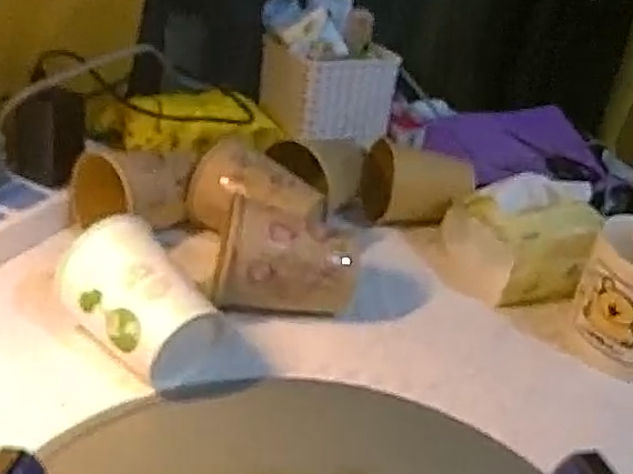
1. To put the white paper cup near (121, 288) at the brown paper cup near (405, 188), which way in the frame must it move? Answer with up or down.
up
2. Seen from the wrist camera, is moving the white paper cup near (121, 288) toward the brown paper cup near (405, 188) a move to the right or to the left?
right
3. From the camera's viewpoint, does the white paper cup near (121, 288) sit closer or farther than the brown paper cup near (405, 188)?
closer
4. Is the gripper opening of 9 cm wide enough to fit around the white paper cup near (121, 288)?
yes
